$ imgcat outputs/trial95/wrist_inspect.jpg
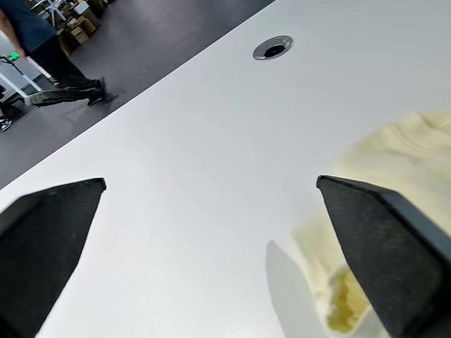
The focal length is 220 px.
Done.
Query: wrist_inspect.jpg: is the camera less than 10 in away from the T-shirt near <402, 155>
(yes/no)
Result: Yes.
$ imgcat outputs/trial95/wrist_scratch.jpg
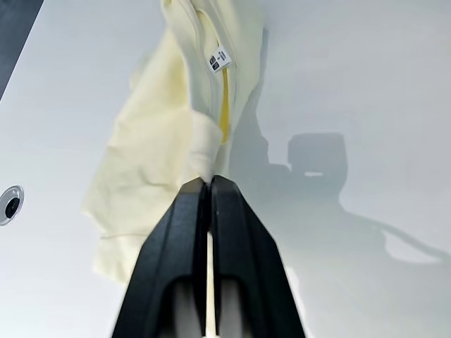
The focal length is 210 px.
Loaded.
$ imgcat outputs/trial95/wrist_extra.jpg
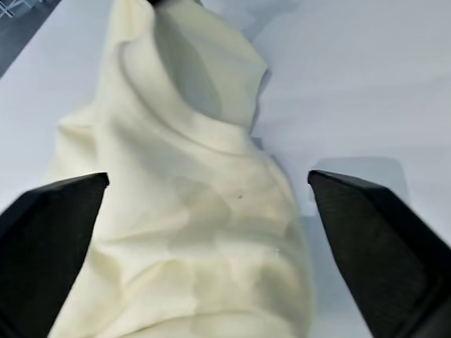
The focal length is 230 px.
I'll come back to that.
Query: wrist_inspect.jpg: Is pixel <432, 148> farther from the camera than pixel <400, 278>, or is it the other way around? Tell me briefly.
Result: Pixel <432, 148>, I'd say.
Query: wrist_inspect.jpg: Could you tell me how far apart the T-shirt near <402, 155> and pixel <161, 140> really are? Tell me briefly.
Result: About 12.1 in.
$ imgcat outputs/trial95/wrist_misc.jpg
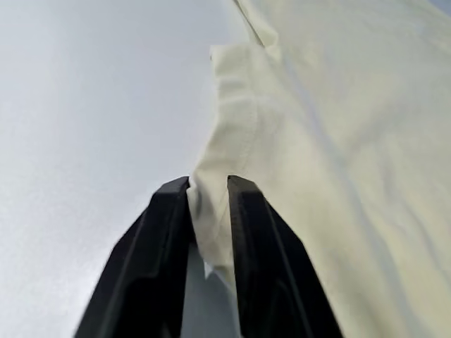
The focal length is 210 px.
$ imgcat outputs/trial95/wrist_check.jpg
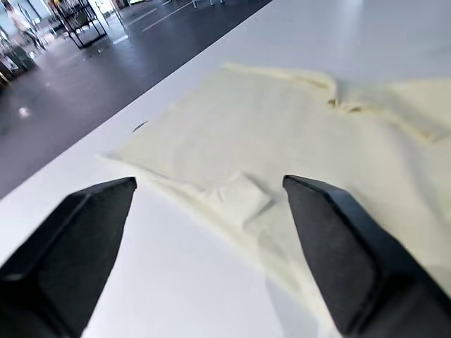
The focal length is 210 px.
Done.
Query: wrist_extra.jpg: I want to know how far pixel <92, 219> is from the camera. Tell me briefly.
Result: Approximately 3.5 in.
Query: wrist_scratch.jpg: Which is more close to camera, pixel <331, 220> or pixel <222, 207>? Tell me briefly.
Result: Pixel <222, 207> sits closer.
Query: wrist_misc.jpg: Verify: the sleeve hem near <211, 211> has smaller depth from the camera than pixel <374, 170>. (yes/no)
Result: Yes.
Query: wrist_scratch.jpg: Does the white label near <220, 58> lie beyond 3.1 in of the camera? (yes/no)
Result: Yes.
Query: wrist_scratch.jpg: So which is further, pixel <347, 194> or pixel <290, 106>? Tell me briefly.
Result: That's pixel <290, 106>.
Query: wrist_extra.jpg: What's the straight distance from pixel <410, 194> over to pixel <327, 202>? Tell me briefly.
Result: 2.6 in or so.
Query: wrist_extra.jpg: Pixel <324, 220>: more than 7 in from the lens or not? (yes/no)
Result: No.
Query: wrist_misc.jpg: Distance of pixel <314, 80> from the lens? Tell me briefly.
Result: I'd estimate 7.0 in.
